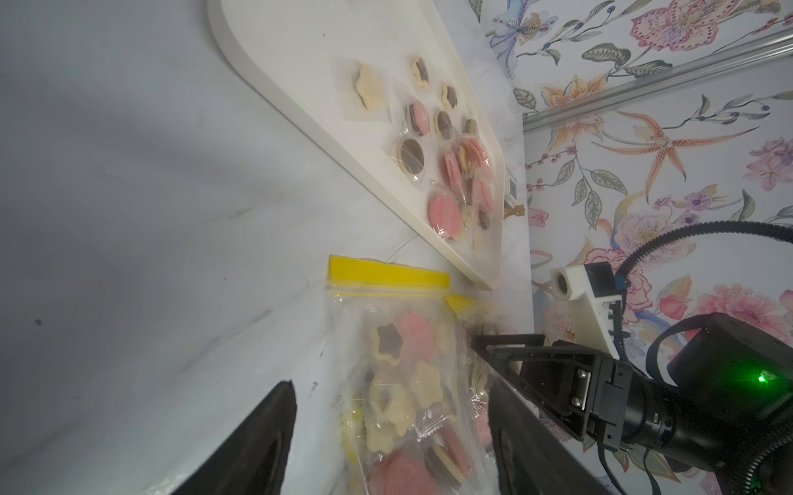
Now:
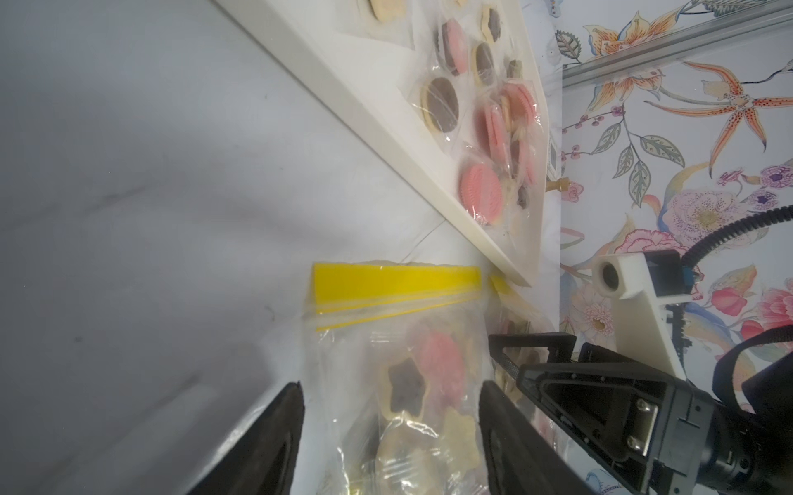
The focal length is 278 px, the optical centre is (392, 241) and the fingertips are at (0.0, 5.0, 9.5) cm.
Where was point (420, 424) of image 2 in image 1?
[399, 365]
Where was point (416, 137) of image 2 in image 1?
[394, 178]
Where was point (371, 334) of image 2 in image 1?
[366, 305]
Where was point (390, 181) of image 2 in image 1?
[377, 207]
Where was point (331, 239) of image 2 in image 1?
[339, 242]
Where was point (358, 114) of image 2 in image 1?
[356, 167]
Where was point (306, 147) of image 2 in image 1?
[326, 187]
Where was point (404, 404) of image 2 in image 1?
[388, 350]
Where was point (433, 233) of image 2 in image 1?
[409, 243]
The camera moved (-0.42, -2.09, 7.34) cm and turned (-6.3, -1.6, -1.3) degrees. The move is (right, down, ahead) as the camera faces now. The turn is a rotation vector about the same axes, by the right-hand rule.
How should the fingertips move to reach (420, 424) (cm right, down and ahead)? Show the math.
Match in image 1: (399, 365)
Lens distortion: small
With the camera's turn undone = (399, 365) rotated by (6.3, 1.6, 1.3) degrees = (404, 330)
Disparity in y = 330 - 424 = -94 px
Pixels from centre = 330 - 241 = 89 px
Depth = (focal length * move down - pixels from centre * move ahead) / disparity = (278 * (-2.09) - 89 * 7.34) / (-94) = (-581.02 - 653.26) / (-94) = -1234.28 / (-94) = 13.1 cm
Right of the camera ~ 1.3 cm
Down from the camera ~ 8.1 cm
Offset = (right, down, depth) - fingertips = (1.3, 8.1, 13.1) - (0.0, 5.0, 9.5) = (1.3, 3.1, 3.6) cm
Would closing now pinch that exact spot? no
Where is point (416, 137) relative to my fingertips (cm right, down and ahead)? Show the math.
Match in image 1: (394, 178)
Lens distortion: small, but non-square pixels can throw off triangulation
Estimated depth ~ 15.7 cm
Right of the camera ~ 1.4 cm
Down from the camera ~ -5.5 cm
Offset = (right, down, depth) - fingertips = (1.4, -5.5, 15.7) - (0.0, 5.0, 9.5) = (1.4, -10.5, 6.2) cm
Would closing now pinch that exact spot? no
